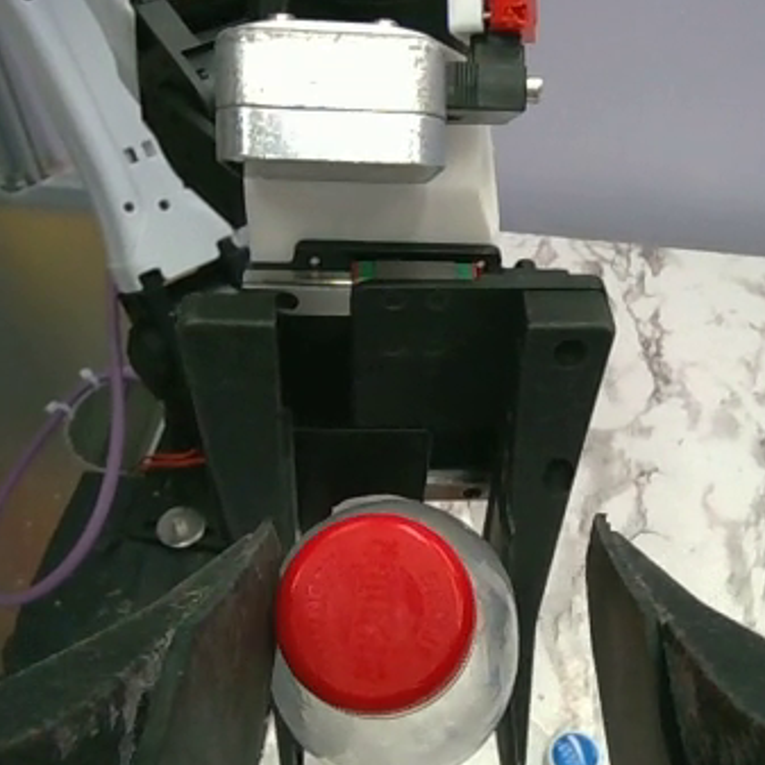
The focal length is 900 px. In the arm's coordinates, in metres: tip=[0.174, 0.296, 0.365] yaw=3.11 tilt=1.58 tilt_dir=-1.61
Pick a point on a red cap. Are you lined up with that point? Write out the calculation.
Red cap: pixel (377, 609)
Going straight down, the gripper lands at: (432, 553)
Gap right in the picture ≈ -0.009 m
Gap up in the picture ≈ -0.013 m
Picture right, in the arm's axes = (cos(yaw), sin(yaw)) = (cos(3.11), sin(3.11)) = (-1.000, 0.032)
Picture up, in the arm's axes = (-sin(yaw), cos(yaw)) = (-0.032, -1.000)
Move = gap right × picture right + gap up × picture up = -0.009 × (-1.000, 0.032) + (-0.013) × (-0.032, -1.000) = (0.009, 0.013) m
Goal = tip + move = (0.174, 0.296) + (0.009, 0.013) = (0.183, 0.309) m
Length of the move = √(0.009² + 0.013²) = 0.016 m
Lined up (within 0.02 m)? 0.016 < 0.02, so yes
